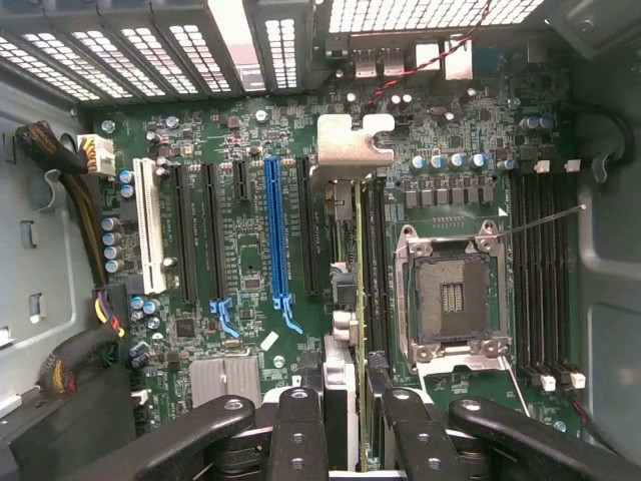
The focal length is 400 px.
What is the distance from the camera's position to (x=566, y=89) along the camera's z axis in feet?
0.877

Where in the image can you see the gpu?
(358, 291)

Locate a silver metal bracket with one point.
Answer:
(352, 151)

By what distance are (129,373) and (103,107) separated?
0.581 feet

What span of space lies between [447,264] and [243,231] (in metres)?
0.138

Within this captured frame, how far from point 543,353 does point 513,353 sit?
2.1 centimetres

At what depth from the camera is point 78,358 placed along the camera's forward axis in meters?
0.199

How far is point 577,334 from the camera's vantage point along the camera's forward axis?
274 millimetres

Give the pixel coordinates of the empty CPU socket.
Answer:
(448, 295)

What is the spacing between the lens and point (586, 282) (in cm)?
26.9

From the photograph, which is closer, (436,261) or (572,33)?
(572,33)

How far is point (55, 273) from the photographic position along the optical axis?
0.221m

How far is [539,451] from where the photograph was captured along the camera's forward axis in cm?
8.4

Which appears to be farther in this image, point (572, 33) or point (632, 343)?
point (632, 343)

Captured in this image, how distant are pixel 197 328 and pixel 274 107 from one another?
0.511 ft

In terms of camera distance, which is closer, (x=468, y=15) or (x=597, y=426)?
(x=468, y=15)

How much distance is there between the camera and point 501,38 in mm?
242

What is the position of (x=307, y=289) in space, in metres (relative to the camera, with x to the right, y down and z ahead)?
(-0.007, 0.029, 0.259)

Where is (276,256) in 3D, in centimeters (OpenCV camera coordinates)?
(-2.7, 0.7, 25.6)

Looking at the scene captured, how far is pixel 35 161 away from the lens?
8.26 inches
